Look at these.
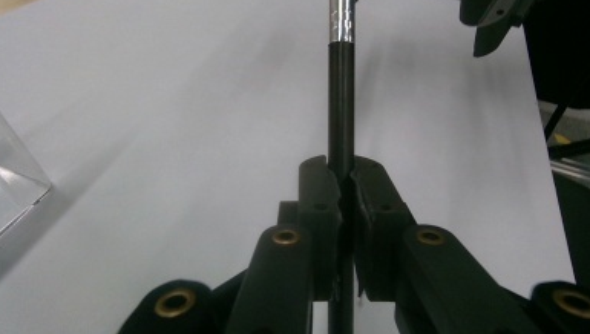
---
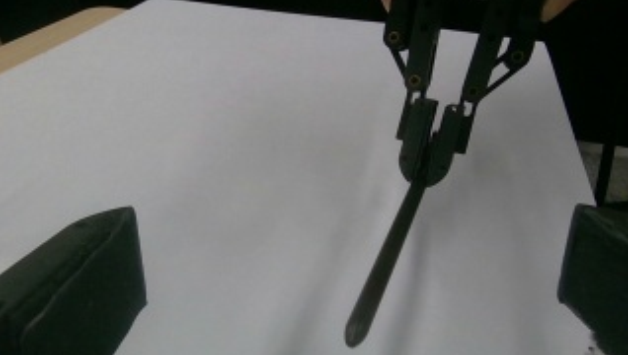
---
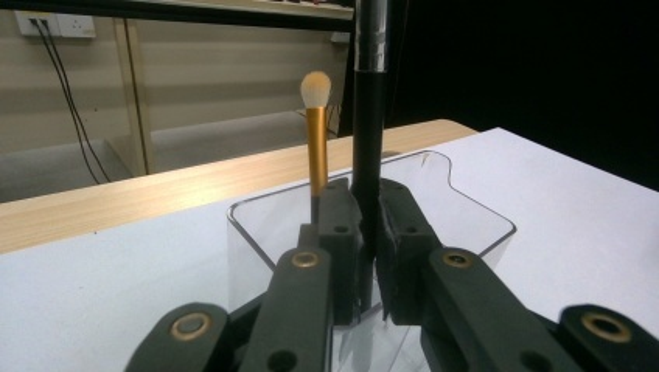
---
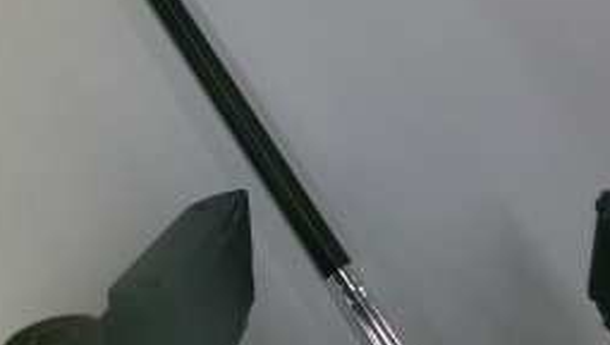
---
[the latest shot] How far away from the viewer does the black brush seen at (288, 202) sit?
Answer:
12.7 cm
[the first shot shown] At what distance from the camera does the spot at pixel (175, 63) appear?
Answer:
29.4 cm
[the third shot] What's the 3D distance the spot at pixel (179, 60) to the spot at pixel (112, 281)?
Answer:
128.6 cm
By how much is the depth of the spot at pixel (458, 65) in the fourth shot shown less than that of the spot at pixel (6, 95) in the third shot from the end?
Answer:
22.6 cm
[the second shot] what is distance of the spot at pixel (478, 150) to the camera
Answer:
32.3 cm
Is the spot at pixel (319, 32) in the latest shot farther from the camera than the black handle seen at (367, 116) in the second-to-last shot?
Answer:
yes
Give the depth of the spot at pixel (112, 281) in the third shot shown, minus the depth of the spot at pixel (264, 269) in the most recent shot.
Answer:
7.4 cm
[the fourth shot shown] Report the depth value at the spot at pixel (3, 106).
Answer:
14.9 cm
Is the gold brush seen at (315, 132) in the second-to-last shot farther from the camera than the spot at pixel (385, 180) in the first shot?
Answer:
yes
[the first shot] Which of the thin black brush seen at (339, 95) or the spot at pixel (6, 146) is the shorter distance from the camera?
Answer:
the thin black brush seen at (339, 95)
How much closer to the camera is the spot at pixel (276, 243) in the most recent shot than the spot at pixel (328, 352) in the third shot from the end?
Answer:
6.0 cm
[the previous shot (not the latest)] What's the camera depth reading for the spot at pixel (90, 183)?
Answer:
138.0 cm
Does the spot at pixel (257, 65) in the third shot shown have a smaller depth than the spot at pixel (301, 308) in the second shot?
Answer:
no
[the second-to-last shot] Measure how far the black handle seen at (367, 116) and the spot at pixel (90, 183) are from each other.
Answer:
162.9 cm
